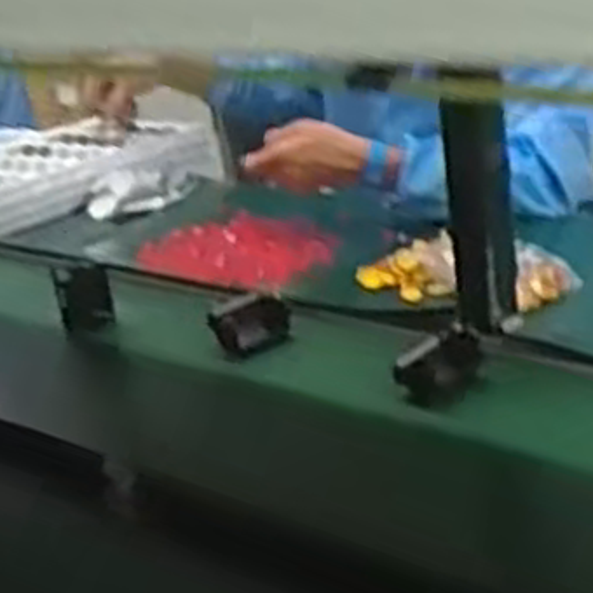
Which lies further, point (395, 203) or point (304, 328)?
point (395, 203)

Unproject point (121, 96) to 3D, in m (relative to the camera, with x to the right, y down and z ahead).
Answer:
(-0.235, -0.267, 1.665)

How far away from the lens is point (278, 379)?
1164 millimetres

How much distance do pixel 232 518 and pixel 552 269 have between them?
0.381m

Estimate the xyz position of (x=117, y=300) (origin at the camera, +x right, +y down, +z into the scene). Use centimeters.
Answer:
(-18.2, 0.5, 125.1)

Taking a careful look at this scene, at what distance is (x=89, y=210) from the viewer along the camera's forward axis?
5.170 feet

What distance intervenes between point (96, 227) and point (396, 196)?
16.08 inches

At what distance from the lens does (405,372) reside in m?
1.010

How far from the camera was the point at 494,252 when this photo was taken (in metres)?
1.032

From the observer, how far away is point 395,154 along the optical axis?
1.380 metres

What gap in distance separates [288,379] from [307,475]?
9.5 cm

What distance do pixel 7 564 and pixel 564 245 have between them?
2.530ft

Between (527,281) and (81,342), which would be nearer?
(527,281)

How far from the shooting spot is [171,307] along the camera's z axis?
1239 mm

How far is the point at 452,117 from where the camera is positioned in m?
0.996

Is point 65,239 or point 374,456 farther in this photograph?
point 65,239

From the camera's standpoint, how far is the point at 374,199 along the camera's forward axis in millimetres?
1386

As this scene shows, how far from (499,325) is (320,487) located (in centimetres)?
26.0

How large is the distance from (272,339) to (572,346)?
294 millimetres

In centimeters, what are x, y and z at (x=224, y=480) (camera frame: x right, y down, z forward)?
(-6.9, 17.6, 115.6)

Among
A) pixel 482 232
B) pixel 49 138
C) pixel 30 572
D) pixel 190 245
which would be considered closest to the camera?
pixel 30 572

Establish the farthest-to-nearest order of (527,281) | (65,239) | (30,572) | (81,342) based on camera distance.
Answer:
(65,239)
(81,342)
(527,281)
(30,572)

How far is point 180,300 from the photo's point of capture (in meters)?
1.230
